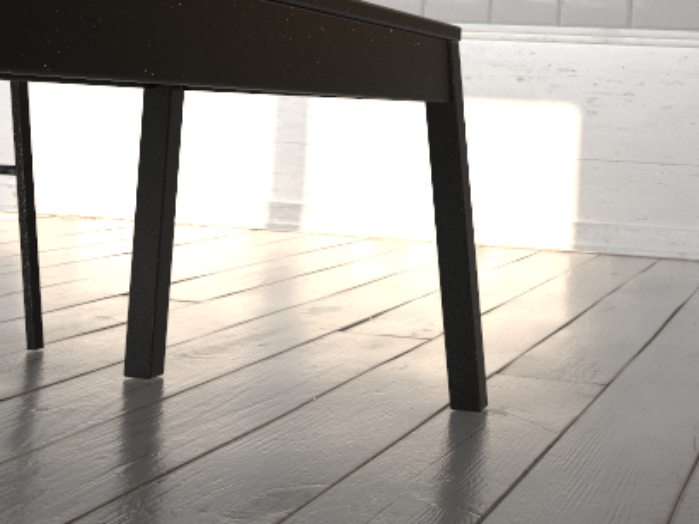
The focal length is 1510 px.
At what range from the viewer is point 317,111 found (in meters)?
4.24

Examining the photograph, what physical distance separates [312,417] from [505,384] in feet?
1.14

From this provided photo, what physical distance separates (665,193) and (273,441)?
250 centimetres

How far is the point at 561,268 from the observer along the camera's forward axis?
3.57 meters

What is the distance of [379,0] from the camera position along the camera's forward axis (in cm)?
413

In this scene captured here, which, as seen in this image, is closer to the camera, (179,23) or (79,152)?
(179,23)

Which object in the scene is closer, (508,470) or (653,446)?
(508,470)

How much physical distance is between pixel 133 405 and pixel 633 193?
2.41 metres

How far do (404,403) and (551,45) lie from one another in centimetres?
231

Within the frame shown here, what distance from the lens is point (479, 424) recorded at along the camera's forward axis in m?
1.77

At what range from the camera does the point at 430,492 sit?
1.45m

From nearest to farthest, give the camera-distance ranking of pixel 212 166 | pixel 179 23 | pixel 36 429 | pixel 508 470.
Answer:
pixel 179 23 → pixel 508 470 → pixel 36 429 → pixel 212 166

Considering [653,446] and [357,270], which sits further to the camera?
[357,270]

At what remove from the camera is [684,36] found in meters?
3.87

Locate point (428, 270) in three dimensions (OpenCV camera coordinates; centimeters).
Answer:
(18, 2, 338)

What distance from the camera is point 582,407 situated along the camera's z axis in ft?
6.23

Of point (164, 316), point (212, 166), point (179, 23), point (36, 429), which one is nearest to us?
point (179, 23)

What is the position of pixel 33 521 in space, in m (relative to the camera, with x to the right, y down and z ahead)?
(-0.26, 0.21, 1.32)

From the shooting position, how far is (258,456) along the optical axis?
5.16 feet

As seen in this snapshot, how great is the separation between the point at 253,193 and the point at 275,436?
268 cm

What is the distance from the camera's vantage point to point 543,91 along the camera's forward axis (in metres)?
4.03

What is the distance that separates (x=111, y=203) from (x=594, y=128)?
1.42 metres

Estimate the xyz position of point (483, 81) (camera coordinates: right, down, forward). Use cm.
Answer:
(36, -49, 408)
